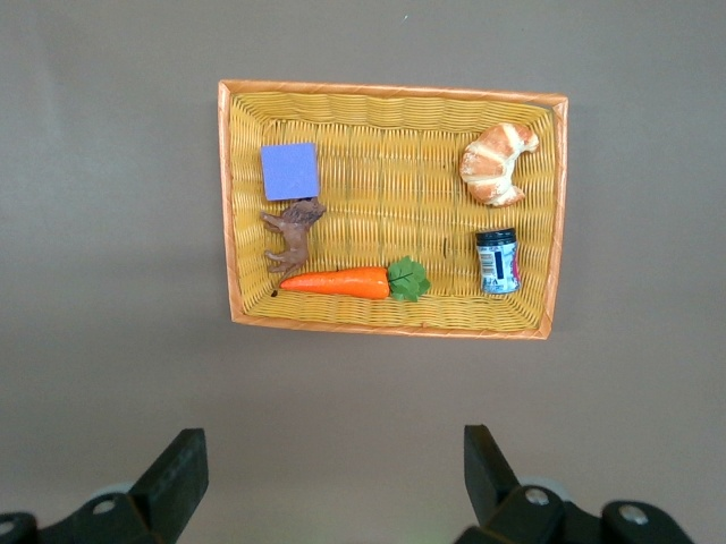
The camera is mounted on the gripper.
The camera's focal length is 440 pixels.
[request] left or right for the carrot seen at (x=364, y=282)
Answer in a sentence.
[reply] Relative to the gripper, the carrot seen at (x=364, y=282) is on the right.
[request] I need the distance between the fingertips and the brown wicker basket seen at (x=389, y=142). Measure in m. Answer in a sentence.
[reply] The brown wicker basket seen at (x=389, y=142) lies roughly 0.448 m from the fingertips.
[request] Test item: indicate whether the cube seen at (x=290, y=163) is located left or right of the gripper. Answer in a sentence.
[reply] In the photo, the cube seen at (x=290, y=163) is found to the left of the gripper.
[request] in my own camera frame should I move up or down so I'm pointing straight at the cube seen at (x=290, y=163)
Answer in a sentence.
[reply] The gripper, to aim squarely at the cube seen at (x=290, y=163), must move in the image up.
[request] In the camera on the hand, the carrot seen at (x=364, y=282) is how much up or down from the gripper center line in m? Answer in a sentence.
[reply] In the end effector frame, the vertical misalignment between the approach axis and the carrot seen at (x=364, y=282) is 0.003 m up.
